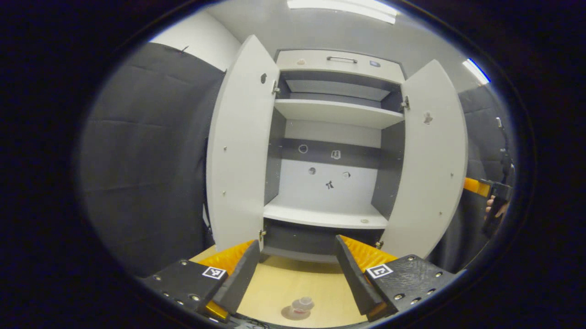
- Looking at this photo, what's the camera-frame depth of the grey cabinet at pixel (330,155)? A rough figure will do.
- It's about 0.70 m away.
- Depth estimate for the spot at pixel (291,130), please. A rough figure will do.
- 0.72 m from the camera.
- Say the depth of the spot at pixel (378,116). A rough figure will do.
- Looks like 0.46 m.
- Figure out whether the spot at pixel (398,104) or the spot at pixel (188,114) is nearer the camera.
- The spot at pixel (398,104), I think.
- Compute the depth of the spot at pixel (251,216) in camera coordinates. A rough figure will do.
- About 0.41 m from the camera.
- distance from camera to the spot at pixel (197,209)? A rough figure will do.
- Looks like 0.85 m.
